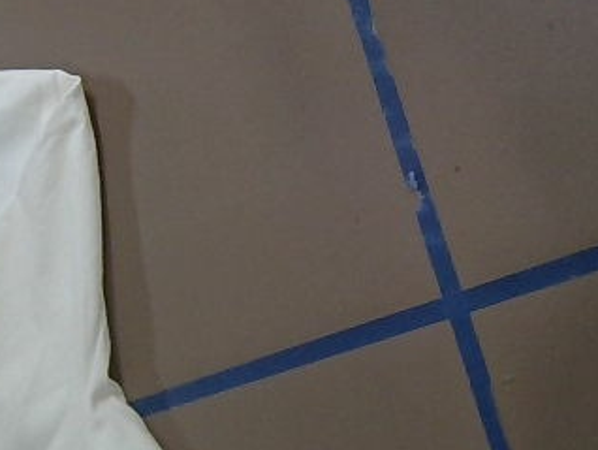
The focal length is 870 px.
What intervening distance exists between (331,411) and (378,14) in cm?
19.0

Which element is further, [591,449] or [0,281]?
[0,281]

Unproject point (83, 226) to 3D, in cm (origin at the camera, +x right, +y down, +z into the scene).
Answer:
(-11.5, 0.1, 47.7)

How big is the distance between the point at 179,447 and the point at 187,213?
11.9 centimetres

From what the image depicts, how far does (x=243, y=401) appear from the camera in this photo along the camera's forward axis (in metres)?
0.439

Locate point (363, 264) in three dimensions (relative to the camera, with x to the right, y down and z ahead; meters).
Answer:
(0.031, 0.019, 0.410)

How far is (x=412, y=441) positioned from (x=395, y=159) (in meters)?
0.129

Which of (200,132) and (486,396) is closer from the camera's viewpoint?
(486,396)

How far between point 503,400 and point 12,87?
12.72 inches

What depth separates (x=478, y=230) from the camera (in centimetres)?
38.4

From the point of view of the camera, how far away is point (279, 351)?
430mm

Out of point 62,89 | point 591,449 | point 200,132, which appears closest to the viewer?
point 591,449

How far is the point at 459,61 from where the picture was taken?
1.274ft

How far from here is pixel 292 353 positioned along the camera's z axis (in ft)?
1.401

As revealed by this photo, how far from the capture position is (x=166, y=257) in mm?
462

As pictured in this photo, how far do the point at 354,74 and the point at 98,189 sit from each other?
0.522 feet

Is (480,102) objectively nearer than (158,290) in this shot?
Yes

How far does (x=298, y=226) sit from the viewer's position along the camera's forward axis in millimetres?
426

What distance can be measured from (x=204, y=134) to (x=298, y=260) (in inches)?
3.33

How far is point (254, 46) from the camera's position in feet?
1.437

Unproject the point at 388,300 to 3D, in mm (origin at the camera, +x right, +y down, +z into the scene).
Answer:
(42, 35, 404)

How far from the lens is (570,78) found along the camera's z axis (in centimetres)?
36.5

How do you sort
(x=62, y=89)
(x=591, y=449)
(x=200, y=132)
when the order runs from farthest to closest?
(x=62, y=89) > (x=200, y=132) > (x=591, y=449)
